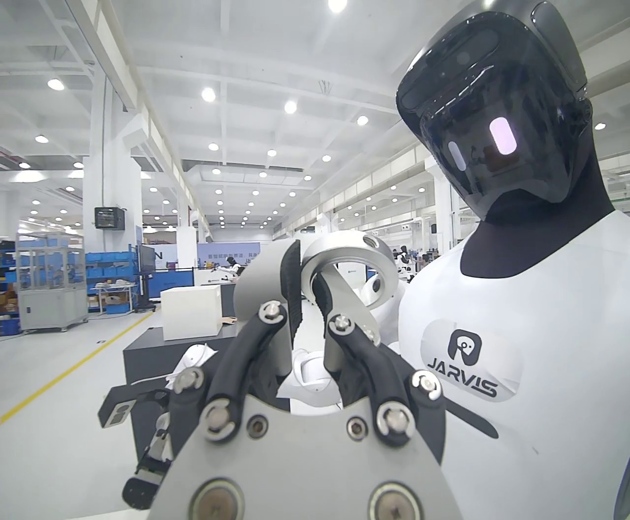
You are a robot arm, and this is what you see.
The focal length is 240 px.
> The spot at pixel (183, 99) nearer to the lens than the spot at pixel (396, 31)? Reply YES or NO.
NO
> i need the depth for the spot at pixel (368, 142)
Answer in feet. Round it.
It's about 20 ft away.
> Check which of the spot at pixel (297, 93) and the spot at pixel (546, 97) is farther from the camera.
I'd go with the spot at pixel (297, 93).
> Determine whether the spot at pixel (216, 217) is positioned farther from the camera than the spot at pixel (177, 15). Reply YES or NO.
YES
> Measure the straight-line distance from the spot at pixel (396, 31) to the spot at pixel (177, 15). Answer in feet. Round it.
10 ft
